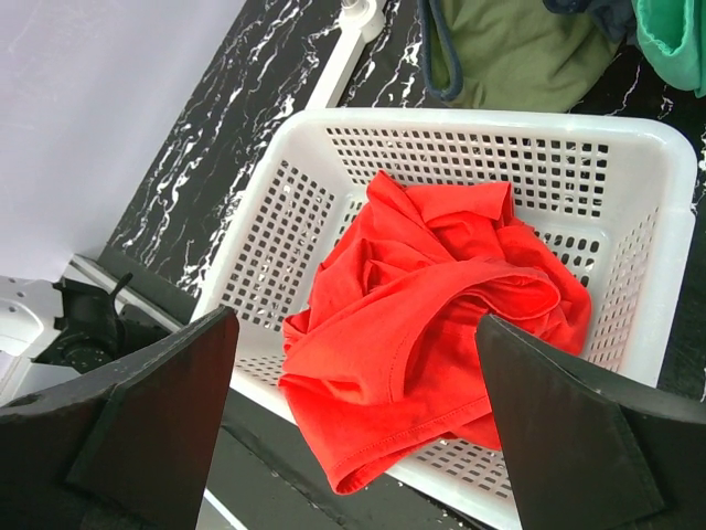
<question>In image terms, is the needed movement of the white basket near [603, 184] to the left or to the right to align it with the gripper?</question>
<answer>left</answer>
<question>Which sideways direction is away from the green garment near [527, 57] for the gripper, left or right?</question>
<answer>left</answer>
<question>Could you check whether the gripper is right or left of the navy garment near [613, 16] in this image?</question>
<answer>left</answer>
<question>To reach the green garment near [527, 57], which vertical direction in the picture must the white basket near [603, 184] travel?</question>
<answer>up</answer>
